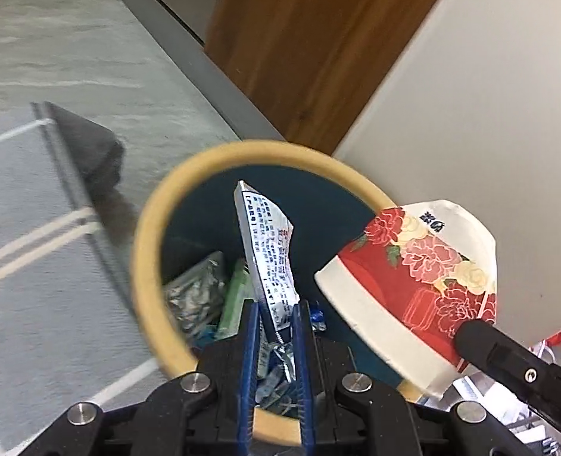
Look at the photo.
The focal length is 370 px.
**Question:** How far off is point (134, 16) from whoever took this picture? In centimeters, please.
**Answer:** 87.4 cm

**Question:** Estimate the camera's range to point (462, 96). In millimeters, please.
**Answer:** 285 mm

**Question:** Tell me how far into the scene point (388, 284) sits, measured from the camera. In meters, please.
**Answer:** 0.170 m

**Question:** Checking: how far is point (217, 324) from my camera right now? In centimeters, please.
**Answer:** 39.5 cm

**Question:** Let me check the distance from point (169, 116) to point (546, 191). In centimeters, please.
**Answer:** 65.6 cm

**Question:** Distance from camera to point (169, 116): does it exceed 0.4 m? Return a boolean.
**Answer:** true

